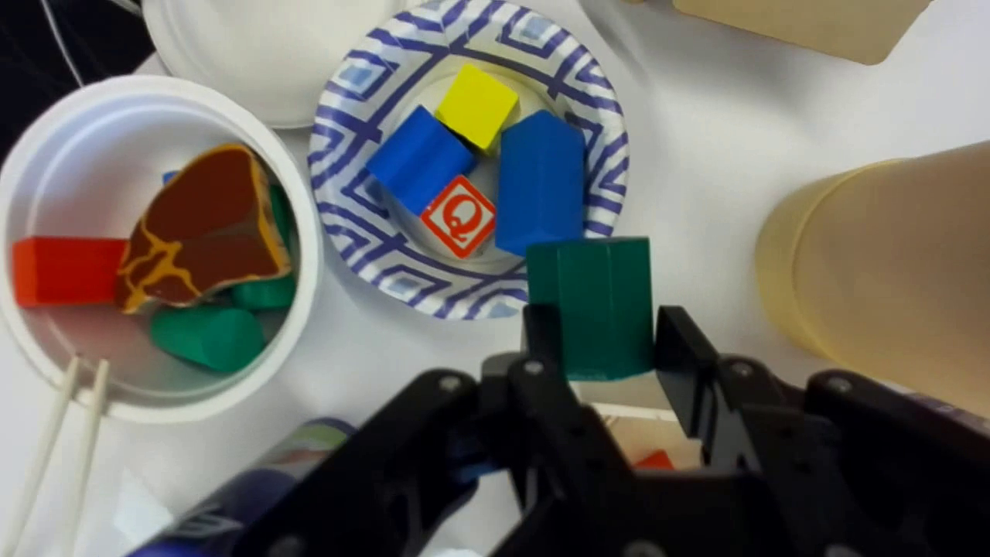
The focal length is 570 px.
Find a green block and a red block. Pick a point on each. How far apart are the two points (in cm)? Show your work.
Green block: at (595, 305), depth ≈ 16.8 cm
Red block: at (69, 271), depth ≈ 25.2 cm
Gap in the image plane ≈ 21.9 cm
Depth gap = 25.2 - 16.8 = 8.4 cm
Total distance = sqrt(gap in the image plane^2 + depth gap^2) = sqrt(21.9^2 + 8.4^2) = 23.5 cm
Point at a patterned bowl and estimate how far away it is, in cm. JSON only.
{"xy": [336, 147], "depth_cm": 26.7}
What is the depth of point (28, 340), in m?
0.254
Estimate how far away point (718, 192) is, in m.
0.297
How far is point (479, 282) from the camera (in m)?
0.276
